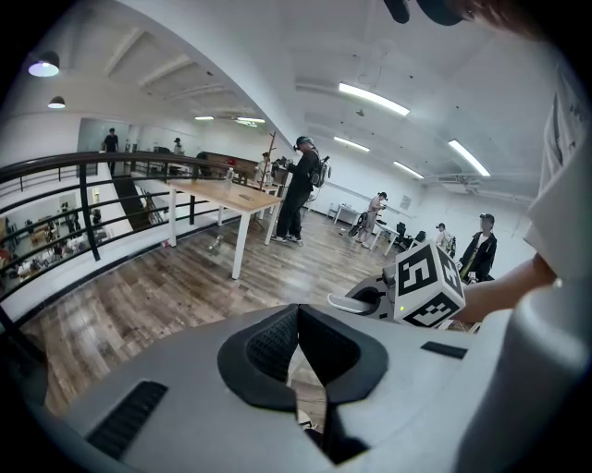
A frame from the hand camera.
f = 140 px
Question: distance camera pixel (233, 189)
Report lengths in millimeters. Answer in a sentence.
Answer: In this image, the depth of pixel (233, 189) is roughly 1482 mm.

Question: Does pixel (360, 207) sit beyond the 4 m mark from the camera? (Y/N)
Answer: Y

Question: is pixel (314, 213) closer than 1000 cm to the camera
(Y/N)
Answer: Y

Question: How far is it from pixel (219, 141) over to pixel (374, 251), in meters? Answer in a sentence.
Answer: The real-world distance between pixel (219, 141) and pixel (374, 251) is approximately 7.595 m.

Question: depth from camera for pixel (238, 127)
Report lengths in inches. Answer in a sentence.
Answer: Pixel (238, 127) has a depth from the camera of 191.9 in.

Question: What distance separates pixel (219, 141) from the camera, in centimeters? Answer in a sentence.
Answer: From the lens, pixel (219, 141) is about 518.6 cm away.

